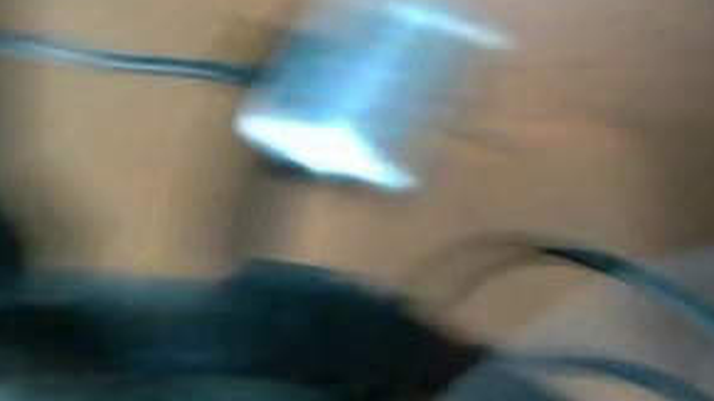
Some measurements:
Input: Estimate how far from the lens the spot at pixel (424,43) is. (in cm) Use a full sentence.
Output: The camera is separated from the spot at pixel (424,43) by 17.0 cm.
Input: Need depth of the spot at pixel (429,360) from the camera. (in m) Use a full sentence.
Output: The spot at pixel (429,360) is at a depth of 0.154 m.
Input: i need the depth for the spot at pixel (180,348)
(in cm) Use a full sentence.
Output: In this image, the depth of the spot at pixel (180,348) is roughly 15.2 cm.
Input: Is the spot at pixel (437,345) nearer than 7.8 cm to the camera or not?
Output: no
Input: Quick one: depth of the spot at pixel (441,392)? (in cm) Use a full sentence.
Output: The spot at pixel (441,392) has a depth from the camera of 15.7 cm.
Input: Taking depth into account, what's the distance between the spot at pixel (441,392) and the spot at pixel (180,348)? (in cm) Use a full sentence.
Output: The spot at pixel (441,392) and the spot at pixel (180,348) are 5.2 cm apart.
